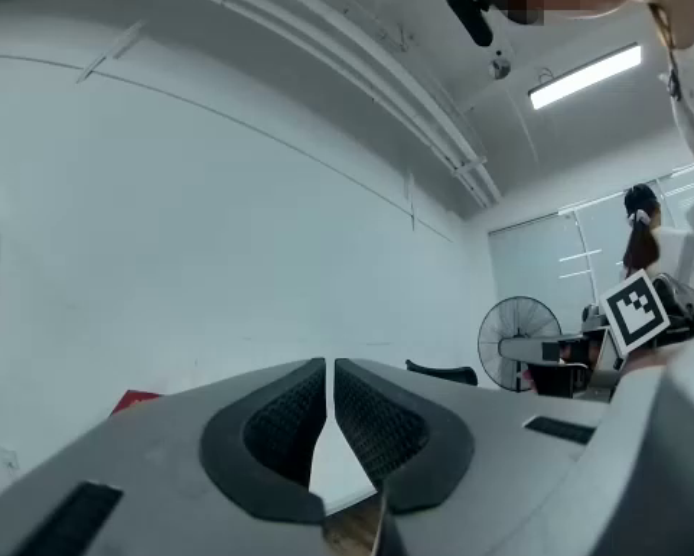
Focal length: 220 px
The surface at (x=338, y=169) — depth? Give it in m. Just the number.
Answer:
1.27
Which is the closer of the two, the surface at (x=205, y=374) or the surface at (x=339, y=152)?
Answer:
surface at (x=205, y=374)
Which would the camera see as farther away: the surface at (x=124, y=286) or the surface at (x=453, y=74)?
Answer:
surface at (x=453, y=74)
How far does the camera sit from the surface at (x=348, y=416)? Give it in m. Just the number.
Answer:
0.10
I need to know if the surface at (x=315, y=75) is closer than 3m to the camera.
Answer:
yep
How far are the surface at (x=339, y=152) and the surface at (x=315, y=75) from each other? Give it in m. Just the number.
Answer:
0.76
